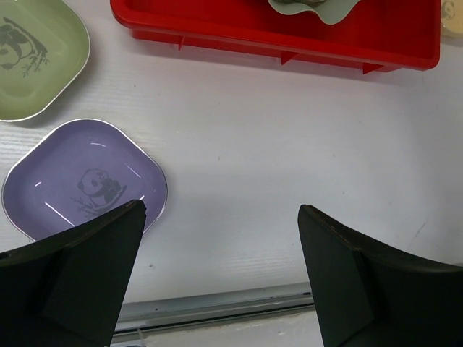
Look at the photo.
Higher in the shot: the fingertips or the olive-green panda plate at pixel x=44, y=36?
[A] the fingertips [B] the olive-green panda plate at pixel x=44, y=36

[B]

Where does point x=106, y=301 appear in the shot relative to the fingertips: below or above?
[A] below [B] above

[A]

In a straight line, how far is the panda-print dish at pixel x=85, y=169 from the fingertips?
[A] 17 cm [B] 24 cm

[B]

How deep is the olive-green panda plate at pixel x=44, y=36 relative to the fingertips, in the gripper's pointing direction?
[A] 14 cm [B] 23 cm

[B]

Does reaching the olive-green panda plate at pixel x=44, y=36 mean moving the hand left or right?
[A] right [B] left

[B]

